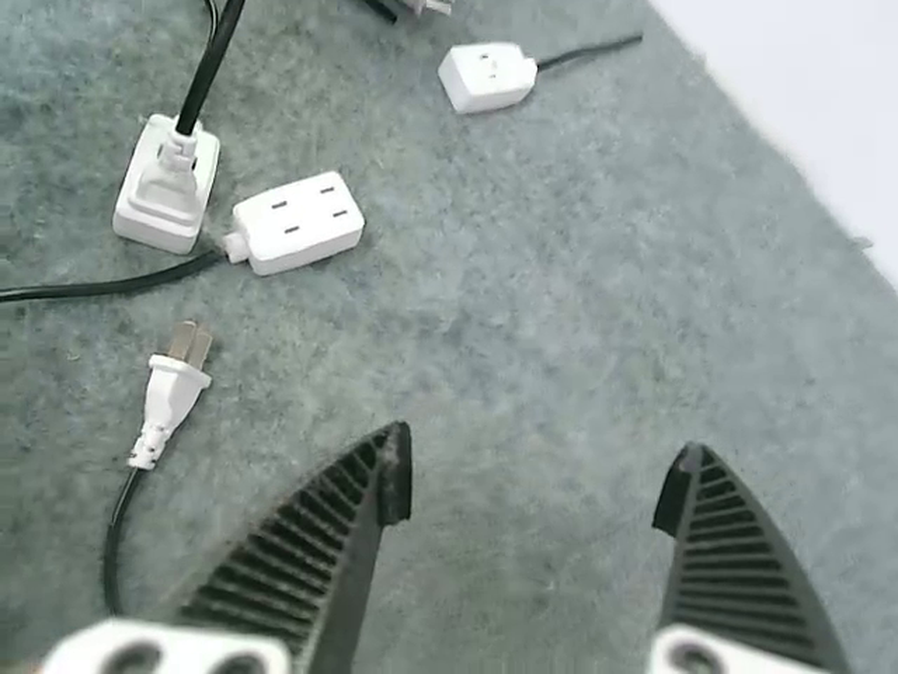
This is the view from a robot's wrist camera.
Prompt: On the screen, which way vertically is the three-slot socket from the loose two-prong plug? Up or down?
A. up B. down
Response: A. up

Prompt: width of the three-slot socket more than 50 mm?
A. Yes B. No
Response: B. No

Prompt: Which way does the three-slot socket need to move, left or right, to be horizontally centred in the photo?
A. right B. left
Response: A. right

